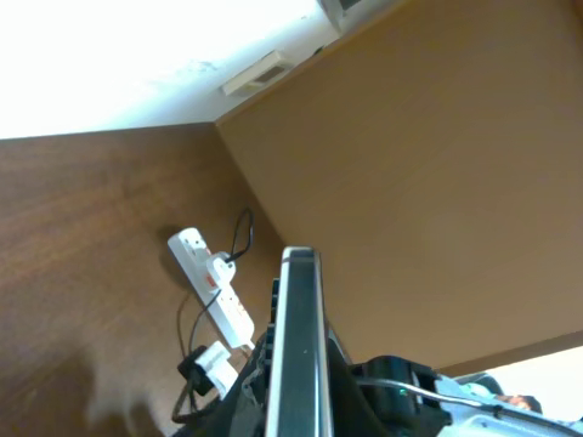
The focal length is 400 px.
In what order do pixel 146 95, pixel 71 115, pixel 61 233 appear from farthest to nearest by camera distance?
1. pixel 146 95
2. pixel 71 115
3. pixel 61 233

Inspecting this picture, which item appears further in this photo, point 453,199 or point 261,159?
point 261,159

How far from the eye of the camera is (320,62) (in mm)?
884

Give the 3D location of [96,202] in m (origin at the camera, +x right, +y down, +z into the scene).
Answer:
(-0.257, -0.022, 0.528)

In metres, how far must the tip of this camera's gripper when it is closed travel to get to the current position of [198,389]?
0.340

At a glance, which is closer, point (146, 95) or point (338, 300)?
point (146, 95)

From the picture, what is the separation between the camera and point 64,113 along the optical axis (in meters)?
0.476

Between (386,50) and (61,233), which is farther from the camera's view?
(386,50)

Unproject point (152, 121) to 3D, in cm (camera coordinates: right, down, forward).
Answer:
(-24.3, -17.0, 70.0)

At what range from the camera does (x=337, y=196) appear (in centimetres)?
95.2

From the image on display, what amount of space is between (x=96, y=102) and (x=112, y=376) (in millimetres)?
326

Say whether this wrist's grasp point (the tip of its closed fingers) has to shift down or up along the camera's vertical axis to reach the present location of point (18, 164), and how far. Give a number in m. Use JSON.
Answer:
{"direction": "up", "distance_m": 0.095}

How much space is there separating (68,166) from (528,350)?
1002mm

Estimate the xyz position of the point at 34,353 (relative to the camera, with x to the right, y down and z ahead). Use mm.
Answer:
(-241, 127, 375)

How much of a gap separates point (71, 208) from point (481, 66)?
0.794 meters

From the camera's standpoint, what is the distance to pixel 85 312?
0.441 metres

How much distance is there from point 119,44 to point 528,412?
535 millimetres

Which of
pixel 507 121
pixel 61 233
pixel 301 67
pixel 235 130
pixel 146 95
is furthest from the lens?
pixel 235 130

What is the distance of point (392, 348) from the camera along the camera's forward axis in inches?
39.55

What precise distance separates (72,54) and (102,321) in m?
0.282

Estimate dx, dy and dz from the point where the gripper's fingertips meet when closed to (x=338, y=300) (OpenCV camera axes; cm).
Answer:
(12.0, 17.9, 92.7)

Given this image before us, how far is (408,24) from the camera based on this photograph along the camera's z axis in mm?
819

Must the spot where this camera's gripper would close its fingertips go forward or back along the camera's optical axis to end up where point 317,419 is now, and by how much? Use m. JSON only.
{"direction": "back", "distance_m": 0.033}

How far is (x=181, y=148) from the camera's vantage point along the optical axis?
2.578 feet

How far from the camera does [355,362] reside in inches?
41.30

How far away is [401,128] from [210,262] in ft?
1.743

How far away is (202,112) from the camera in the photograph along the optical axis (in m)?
0.825
